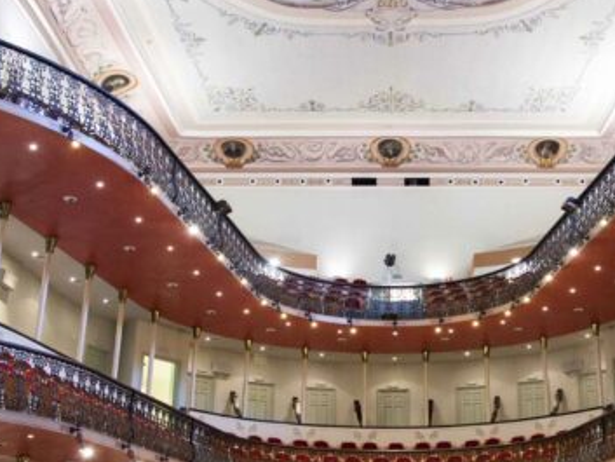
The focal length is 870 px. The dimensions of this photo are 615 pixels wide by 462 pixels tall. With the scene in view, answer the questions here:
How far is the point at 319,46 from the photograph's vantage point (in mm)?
26100

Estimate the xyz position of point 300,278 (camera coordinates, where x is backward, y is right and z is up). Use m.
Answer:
(-24.79, -0.18, -1.34)

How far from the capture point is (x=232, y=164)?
2957cm

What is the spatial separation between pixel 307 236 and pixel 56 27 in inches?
402

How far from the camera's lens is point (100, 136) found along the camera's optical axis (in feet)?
49.5

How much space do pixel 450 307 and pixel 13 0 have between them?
1369 cm

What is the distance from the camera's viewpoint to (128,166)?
51.5 feet

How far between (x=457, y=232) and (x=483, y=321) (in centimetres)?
496

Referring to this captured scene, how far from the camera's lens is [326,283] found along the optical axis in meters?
25.4

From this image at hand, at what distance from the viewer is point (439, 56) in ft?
86.2

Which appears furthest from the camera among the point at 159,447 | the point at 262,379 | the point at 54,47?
the point at 262,379

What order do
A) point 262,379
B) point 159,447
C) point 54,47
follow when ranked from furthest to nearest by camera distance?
point 262,379 → point 54,47 → point 159,447

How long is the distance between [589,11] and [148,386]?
1535 centimetres

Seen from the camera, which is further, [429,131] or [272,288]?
[429,131]

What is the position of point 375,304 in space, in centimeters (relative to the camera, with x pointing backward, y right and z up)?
(-2581, 204, -219)

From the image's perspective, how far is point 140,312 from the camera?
79.2ft

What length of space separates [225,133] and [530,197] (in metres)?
10.4

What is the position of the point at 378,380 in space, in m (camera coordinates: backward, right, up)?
(-28.34, 2.36, -4.94)

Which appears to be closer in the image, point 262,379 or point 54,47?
point 54,47

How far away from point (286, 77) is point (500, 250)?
871 centimetres

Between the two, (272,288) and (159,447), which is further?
(272,288)

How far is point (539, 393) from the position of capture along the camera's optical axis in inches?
1041

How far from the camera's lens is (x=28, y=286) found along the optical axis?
20682mm
